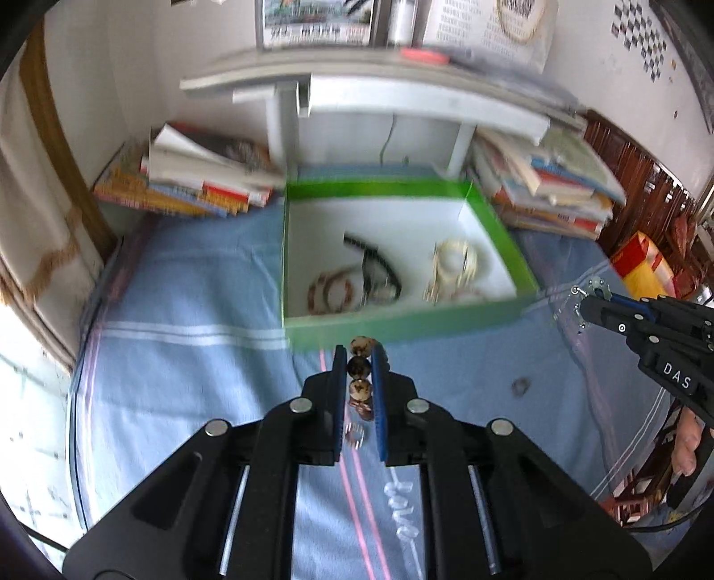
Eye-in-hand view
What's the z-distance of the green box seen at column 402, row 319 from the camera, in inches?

Somewhere near 9.8 inches.

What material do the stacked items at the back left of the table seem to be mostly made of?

Paper

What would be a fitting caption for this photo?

A robotic gripper holds a beaded bracelet in front of an open box of jewelry on a cloth-covered table.

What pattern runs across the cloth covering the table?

The cloth has thin white and pink stripes.

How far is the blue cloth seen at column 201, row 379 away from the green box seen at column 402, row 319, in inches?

Close to 8.7 inches.

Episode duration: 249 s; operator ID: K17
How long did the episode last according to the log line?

The episode lasted 249 s.

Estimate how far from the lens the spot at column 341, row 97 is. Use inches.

That's 6.9 inches.

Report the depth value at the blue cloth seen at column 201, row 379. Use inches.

9.9 inches or so.

